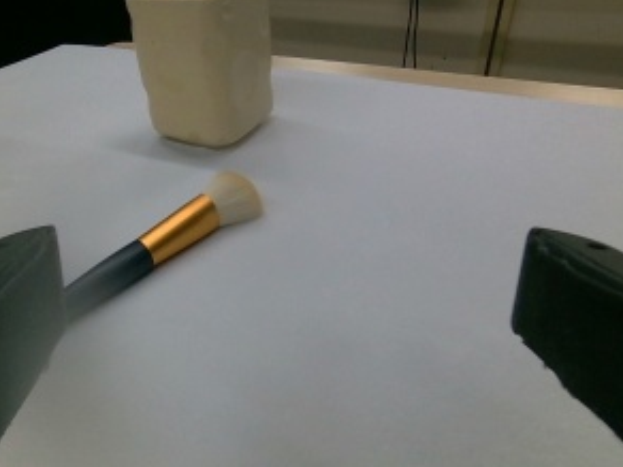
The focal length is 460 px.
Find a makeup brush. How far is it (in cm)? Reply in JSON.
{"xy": [225, 205], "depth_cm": 26.3}
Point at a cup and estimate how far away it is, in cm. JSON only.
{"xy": [199, 15], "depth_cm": 28.9}
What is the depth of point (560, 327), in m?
0.078
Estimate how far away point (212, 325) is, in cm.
21.5
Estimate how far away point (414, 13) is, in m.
1.384
